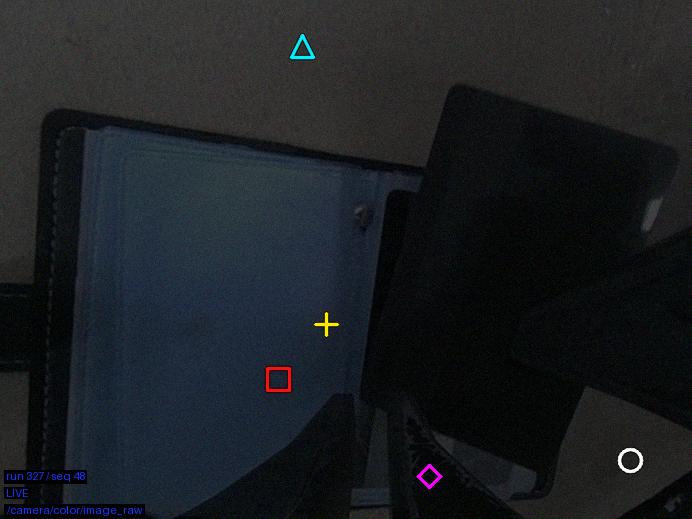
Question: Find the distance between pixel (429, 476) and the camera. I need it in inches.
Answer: 3.5 inches

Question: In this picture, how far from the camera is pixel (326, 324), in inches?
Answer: 6.7 inches

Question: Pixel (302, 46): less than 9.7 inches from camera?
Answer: yes

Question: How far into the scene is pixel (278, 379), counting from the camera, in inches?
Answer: 6.6 inches

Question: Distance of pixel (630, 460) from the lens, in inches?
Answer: 8.6 inches

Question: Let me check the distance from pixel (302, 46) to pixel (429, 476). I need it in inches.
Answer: 4.7 inches

